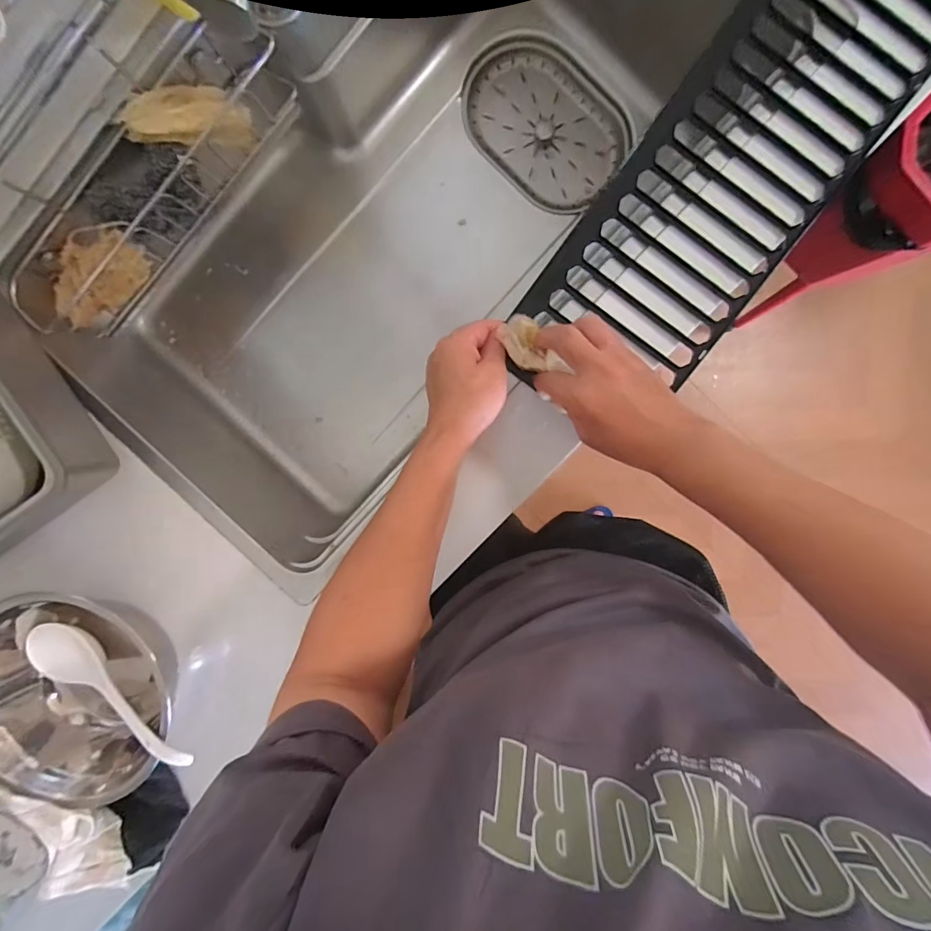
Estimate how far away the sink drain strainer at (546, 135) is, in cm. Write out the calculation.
Opposite edges: (477, 57), (604, 186)
Physical span ≈ 23.8 cm
Span in the image = sqrt((604 - 477)^2 + (186 - 57)^2) = 181 px
Focal length ≈ 440 px
Depth = focal length * physical span / span in the image = 440 * 23.8 / 181 = 57.9 cm
